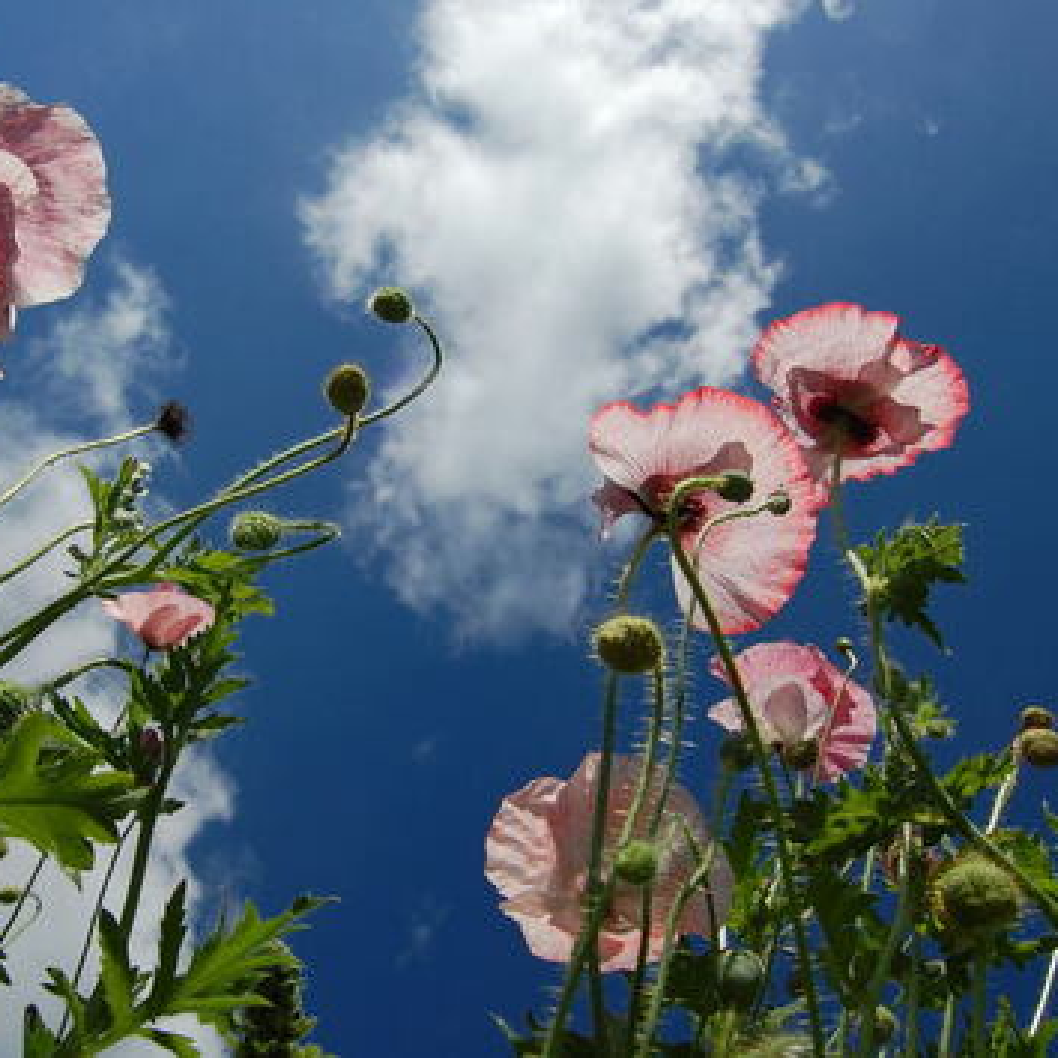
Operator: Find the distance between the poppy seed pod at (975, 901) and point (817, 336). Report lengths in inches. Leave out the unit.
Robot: 7.8
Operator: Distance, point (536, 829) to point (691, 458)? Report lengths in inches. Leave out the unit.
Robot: 4.3
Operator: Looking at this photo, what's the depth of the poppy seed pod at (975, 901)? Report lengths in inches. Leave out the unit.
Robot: 17.1
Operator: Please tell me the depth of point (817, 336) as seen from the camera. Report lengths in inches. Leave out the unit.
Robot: 23.0
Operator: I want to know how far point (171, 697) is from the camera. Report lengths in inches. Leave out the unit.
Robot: 23.7
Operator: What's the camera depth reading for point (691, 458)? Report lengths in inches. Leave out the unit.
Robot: 21.1
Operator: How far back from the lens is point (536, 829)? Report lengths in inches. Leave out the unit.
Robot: 19.2
